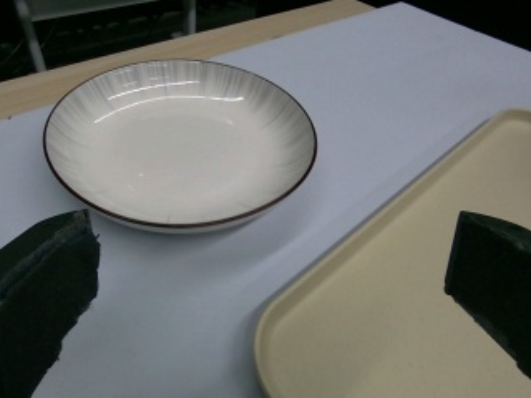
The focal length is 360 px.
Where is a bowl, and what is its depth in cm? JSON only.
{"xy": [180, 141], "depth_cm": 28.4}
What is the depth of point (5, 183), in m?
0.242
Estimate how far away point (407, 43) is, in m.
0.479
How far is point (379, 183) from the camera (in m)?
0.280
